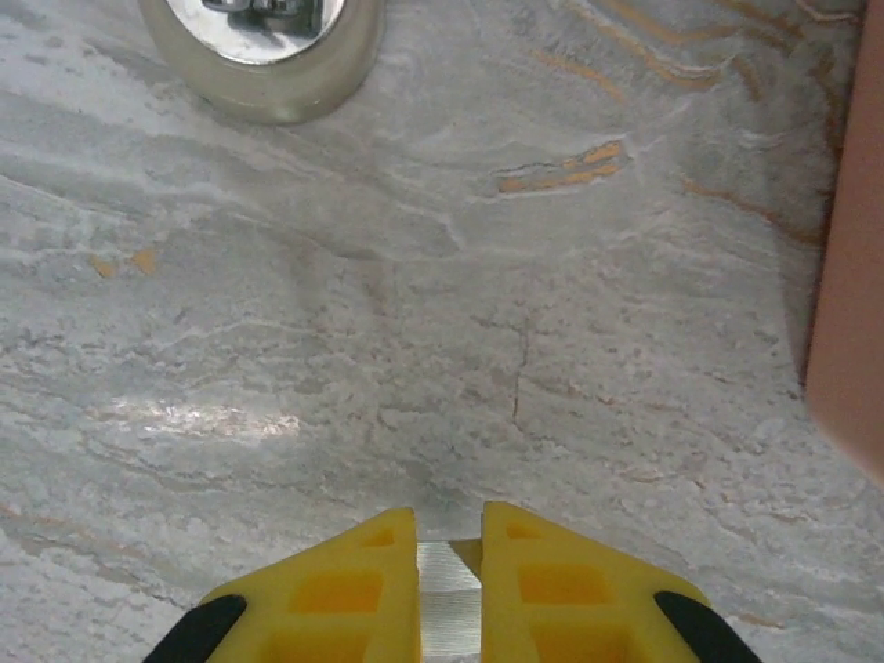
What lateral and vertical jog brings the TCP onto the line toward the staple strip at (446, 580), in inches? Leave out the unit. Use signs: + is right and down.
Answer:
(0.0, 0.5)
Give the depth of the staple strip at (446, 580) relative to the camera. Report lengths in inches. Leave out the unit.
Answer:
4.0
